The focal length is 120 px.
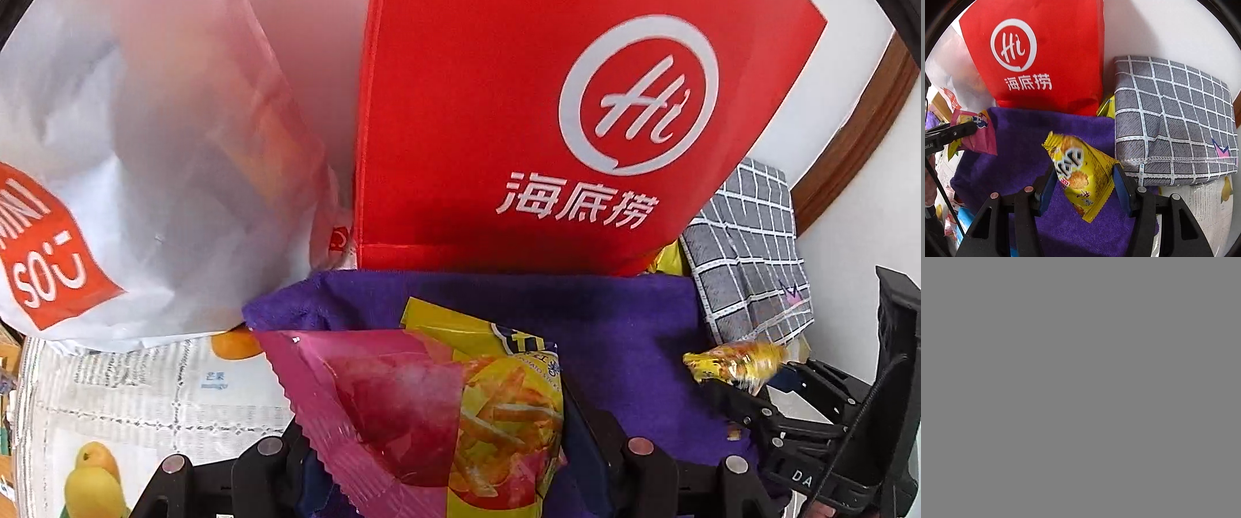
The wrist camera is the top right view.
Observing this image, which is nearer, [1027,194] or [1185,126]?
[1027,194]

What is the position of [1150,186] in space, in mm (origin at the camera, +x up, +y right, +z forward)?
(-59, 74, 117)

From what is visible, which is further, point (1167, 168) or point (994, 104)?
point (994, 104)

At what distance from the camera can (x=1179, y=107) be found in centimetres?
15.2

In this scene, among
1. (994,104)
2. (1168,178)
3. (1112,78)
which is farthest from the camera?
(994,104)

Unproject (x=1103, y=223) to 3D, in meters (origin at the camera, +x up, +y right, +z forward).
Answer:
(-0.112, 0.022, 0.123)

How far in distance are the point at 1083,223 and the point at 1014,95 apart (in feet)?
0.759

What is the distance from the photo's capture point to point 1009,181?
15.8 cm

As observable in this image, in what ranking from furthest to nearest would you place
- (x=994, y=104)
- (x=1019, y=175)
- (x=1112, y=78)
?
(x=994, y=104) → (x=1112, y=78) → (x=1019, y=175)

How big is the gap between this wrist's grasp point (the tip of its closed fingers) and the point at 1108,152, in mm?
54

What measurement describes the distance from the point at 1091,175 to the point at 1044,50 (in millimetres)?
142

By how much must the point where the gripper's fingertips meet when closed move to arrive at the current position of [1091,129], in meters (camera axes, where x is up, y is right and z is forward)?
(0.044, 0.008, 0.052)

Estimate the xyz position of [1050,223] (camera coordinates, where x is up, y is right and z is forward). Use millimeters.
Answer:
(-119, -47, 125)

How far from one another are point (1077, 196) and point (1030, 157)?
12.1cm

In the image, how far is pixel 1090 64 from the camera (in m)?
0.125

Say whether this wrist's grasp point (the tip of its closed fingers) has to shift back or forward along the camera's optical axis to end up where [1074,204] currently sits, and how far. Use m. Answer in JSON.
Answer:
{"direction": "back", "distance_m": 0.034}

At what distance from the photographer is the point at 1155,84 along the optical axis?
0.557 feet

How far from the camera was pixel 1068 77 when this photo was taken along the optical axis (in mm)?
143

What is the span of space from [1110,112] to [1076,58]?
100 mm

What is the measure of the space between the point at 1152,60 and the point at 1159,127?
145mm

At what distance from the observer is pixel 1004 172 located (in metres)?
0.166

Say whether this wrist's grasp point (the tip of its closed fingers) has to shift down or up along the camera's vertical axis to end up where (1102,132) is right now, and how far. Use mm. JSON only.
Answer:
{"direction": "up", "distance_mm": 39}

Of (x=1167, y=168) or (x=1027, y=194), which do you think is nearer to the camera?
(x=1027, y=194)

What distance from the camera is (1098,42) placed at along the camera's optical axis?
0.105 m

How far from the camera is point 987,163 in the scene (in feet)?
0.574

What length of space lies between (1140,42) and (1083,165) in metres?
0.237

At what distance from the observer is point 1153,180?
0.110 metres
